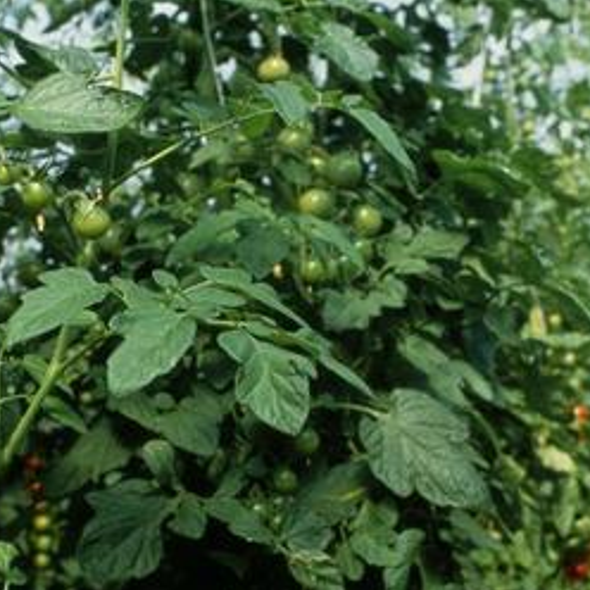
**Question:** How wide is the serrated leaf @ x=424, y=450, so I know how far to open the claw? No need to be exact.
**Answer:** 4 centimeters

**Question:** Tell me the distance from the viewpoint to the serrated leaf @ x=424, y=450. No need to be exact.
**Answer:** 49 centimeters

